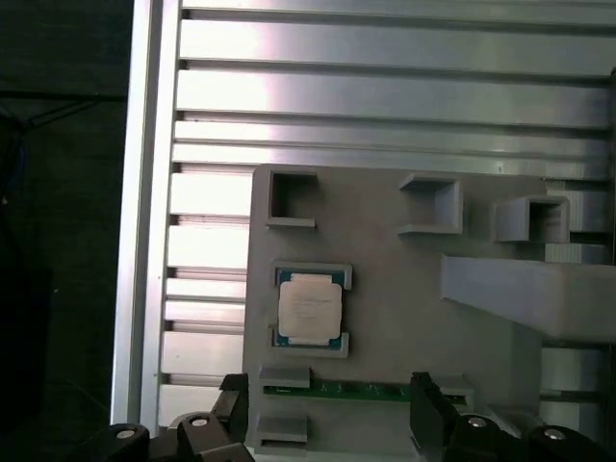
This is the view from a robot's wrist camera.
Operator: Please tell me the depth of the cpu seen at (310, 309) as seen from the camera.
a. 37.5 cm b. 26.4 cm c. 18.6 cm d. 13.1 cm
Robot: b. 26.4 cm
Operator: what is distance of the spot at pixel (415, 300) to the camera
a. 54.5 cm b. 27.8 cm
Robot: b. 27.8 cm
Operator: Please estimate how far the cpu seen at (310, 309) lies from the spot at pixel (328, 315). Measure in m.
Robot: 0.013 m
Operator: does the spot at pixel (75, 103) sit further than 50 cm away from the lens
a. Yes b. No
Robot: a. Yes
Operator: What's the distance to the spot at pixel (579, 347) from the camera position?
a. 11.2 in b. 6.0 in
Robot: a. 11.2 in
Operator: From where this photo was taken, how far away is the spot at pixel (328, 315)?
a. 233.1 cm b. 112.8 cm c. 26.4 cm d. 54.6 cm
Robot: c. 26.4 cm
